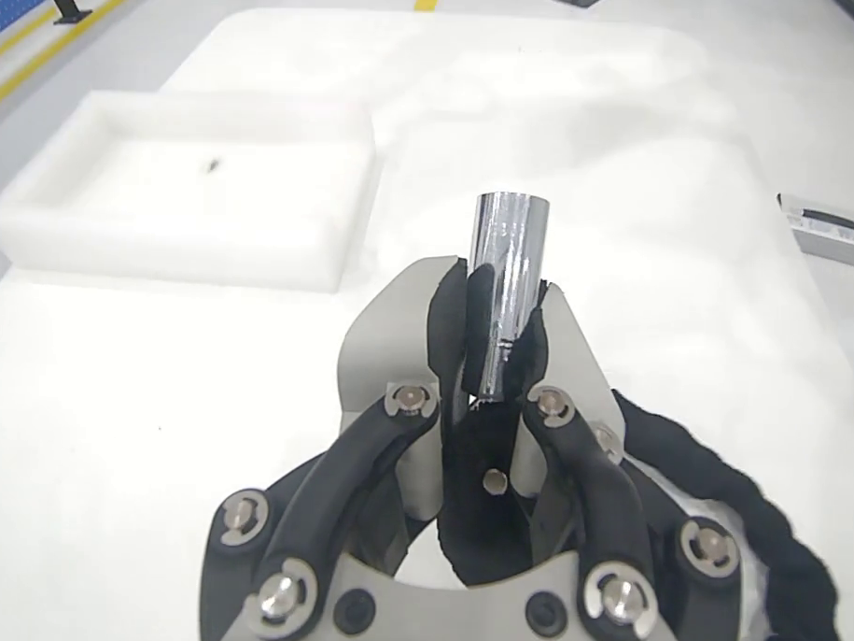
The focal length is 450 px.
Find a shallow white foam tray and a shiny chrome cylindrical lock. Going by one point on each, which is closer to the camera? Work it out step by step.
Shallow white foam tray: at (241, 188), depth ≈ 35.1 cm
Shiny chrome cylindrical lock: at (511, 222), depth ≈ 11.5 cm
Comparison: 11.5 < 35.1
Answer: shiny chrome cylindrical lock
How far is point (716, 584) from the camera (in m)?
0.066
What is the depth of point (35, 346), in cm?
27.9
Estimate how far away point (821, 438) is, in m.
0.247
